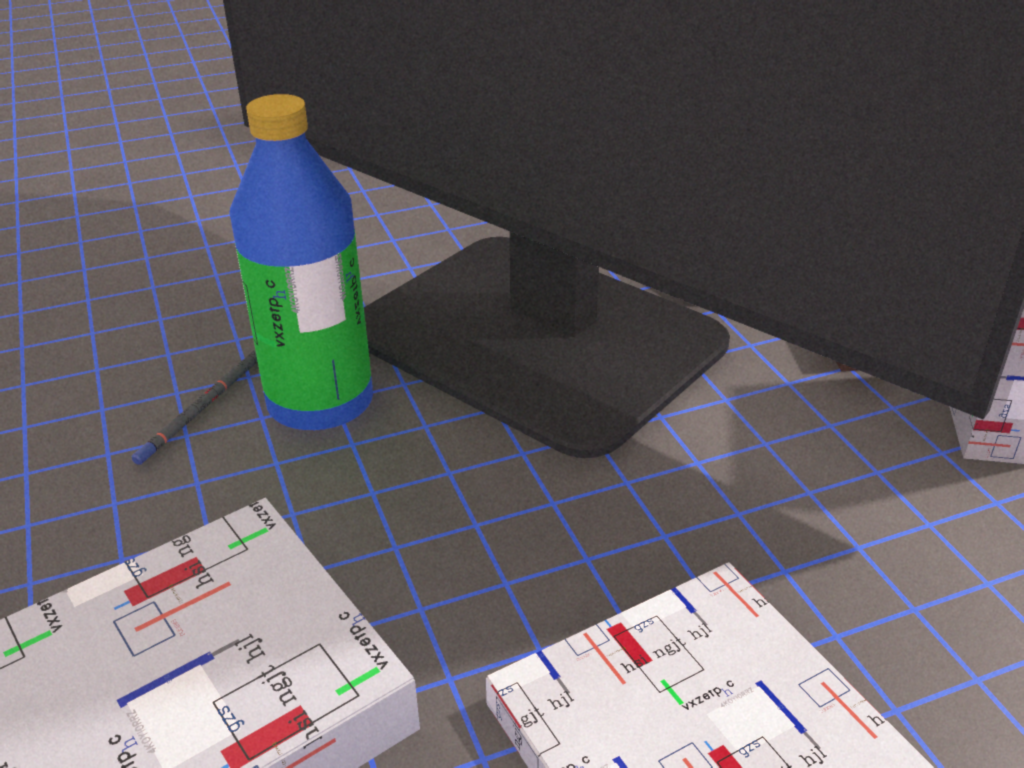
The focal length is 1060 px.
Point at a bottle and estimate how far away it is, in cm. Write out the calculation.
Location: (300, 274)
Endpoints: (269, 95), (331, 427)
Apparent size = √((331 - 269)² + (427 - 95)²) = 338 px
True size ≈ 19.8 cm
Depth = focal length × true size / apparent size = 1060 × 19.8 / 338 = 62.1 cm
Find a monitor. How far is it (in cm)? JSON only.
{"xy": [675, 187], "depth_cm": 57.7}
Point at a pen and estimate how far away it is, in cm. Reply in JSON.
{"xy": [194, 409], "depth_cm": 65.1}
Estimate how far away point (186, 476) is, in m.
0.611
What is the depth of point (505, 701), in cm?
46.3
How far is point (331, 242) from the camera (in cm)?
57.7
